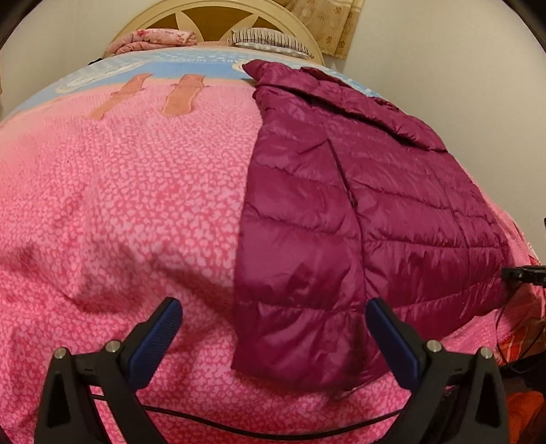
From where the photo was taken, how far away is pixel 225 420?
113 mm

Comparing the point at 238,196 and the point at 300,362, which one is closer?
the point at 300,362

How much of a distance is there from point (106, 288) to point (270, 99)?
235 millimetres

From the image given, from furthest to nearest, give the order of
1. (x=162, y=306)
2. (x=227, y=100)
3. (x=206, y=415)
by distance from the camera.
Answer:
(x=227, y=100) → (x=206, y=415) → (x=162, y=306)

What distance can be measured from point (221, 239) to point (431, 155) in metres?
0.343

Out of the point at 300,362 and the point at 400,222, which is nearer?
the point at 300,362

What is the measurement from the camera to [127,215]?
10.8 centimetres

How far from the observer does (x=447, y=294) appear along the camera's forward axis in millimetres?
146

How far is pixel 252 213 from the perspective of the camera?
0.415 ft

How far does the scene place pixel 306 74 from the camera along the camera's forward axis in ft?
1.048

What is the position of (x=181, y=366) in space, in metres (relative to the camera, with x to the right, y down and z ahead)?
(-0.068, 0.106, 0.128)

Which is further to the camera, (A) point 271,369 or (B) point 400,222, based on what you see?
(B) point 400,222

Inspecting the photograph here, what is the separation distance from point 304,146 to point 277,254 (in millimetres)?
106

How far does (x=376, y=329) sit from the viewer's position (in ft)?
0.288

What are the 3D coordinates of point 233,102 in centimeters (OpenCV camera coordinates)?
(-4.9, -15.0, 24.4)

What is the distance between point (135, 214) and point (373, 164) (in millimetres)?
197

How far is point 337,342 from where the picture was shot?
0.111m

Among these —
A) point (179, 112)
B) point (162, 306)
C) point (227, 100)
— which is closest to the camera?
point (162, 306)

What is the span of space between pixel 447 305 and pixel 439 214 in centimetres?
8.9

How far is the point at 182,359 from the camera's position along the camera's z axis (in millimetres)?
131

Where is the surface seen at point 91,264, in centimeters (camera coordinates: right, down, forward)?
(-11.1, 2.4, 10.0)

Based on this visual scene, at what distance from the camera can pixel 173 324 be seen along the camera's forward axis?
0.090 meters

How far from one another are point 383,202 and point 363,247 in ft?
0.169
